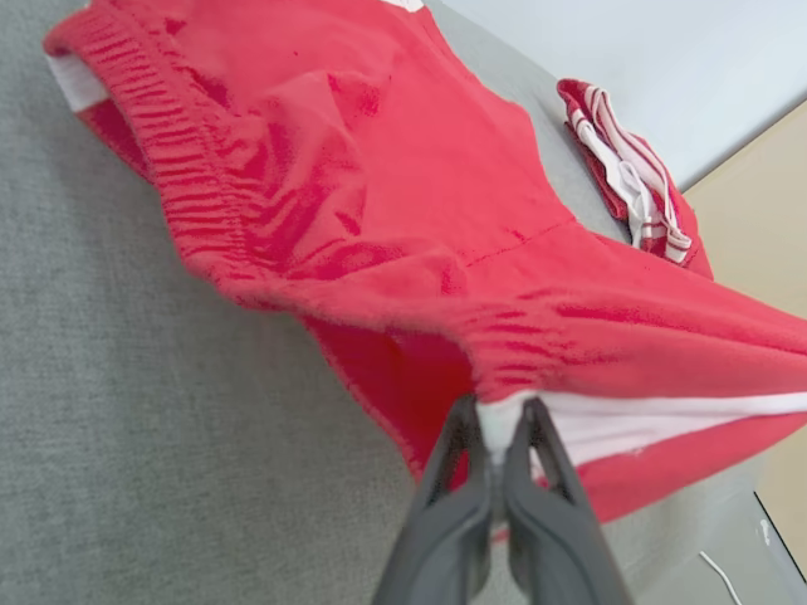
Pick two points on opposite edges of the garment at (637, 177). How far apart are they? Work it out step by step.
Actual span ≈ 5.6 cm
Edges: (604, 197), (662, 163)
Span in the image = √((662 − 604)² + (197 − 163)²) = 67 px
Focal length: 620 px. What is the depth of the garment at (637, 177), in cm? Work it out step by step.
Distance = focal length × actual span ÷ span in the image = 620 × 5.6 ÷ 67 = 51.8 cm
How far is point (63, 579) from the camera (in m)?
0.126
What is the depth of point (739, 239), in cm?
129.0
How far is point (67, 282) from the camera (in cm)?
15.3
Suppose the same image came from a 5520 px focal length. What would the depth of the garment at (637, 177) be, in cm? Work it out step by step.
Distance = focal length × actual span ÷ span in the image = 5520 × 5.6 ÷ 67 = 461.4 cm
